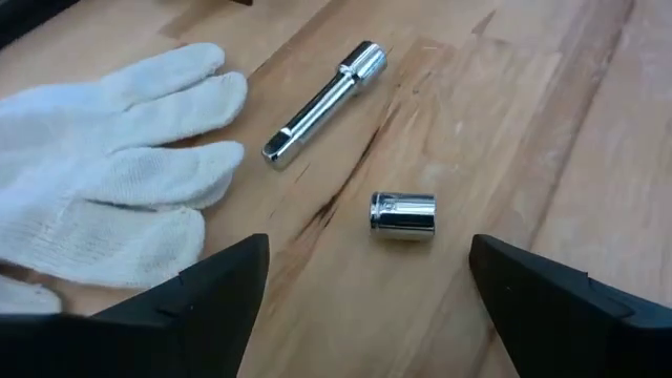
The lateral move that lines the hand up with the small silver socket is 11 mm to the right.
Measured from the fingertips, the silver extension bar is 70 mm away.
